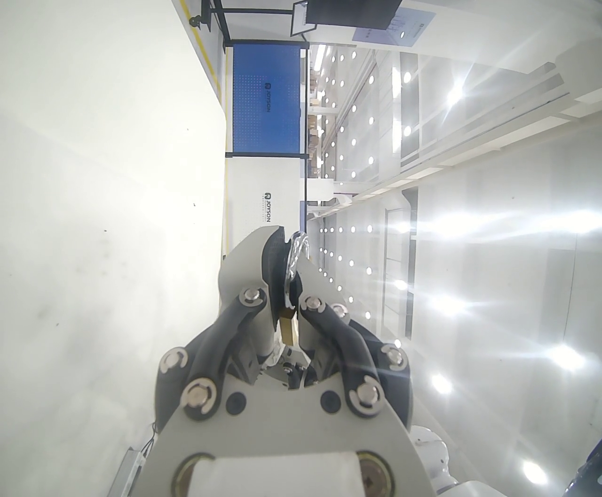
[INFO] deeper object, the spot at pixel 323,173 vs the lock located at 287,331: the spot at pixel 323,173
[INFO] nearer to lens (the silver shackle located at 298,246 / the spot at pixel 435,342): the silver shackle located at 298,246
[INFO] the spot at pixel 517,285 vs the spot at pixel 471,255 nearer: the spot at pixel 517,285
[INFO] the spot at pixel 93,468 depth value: 0.6 ft
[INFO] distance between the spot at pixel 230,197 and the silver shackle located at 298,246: 9.5 ft
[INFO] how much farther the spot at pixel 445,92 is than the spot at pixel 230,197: 2.0 ft
